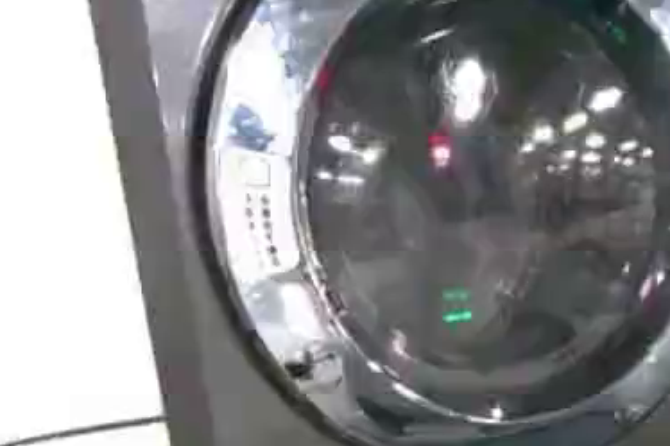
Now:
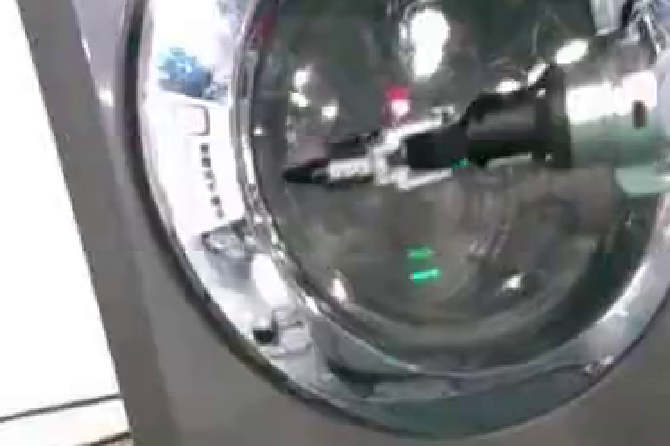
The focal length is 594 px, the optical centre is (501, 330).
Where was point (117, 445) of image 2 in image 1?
out of view
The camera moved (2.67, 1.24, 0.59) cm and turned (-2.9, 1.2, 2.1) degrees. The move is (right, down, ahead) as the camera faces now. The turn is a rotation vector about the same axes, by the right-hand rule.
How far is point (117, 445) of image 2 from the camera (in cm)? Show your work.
In image 1: out of view, so can't triangulate
Depth by eye ≈ 72.5 cm
